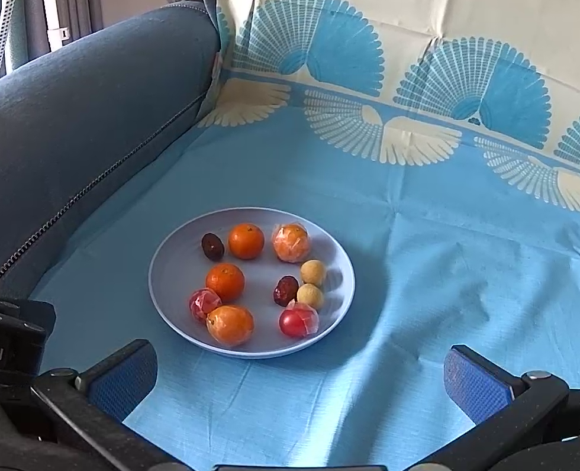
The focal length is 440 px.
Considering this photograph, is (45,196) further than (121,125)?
No

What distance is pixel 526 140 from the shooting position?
2.123ft

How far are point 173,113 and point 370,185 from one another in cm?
29.9

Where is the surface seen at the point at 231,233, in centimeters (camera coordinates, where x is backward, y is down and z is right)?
(-44.4, -0.2, -5.9)

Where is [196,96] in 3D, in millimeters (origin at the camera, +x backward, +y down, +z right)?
(-664, -218, -148)

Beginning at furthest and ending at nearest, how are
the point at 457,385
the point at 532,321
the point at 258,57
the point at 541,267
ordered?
the point at 258,57, the point at 541,267, the point at 532,321, the point at 457,385

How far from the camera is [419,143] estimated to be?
0.649m

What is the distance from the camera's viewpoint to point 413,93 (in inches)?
26.36

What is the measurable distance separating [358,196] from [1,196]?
0.404 meters

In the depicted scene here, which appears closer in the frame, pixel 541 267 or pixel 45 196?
pixel 45 196

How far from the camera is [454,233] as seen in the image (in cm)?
49.9

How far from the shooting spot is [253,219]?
1.549 feet

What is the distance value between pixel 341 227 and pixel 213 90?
362mm

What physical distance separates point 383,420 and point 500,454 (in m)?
0.279

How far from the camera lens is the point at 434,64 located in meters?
0.639

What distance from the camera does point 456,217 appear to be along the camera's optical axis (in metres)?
0.520

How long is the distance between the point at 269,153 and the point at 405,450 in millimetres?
428

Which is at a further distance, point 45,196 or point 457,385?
point 45,196

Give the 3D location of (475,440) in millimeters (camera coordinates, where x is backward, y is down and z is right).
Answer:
(-65, 35, 31)

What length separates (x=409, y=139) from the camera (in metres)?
0.655

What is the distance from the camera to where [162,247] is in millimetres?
418

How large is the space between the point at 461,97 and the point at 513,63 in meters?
0.106

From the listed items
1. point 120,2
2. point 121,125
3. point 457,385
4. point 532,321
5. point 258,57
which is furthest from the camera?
point 120,2
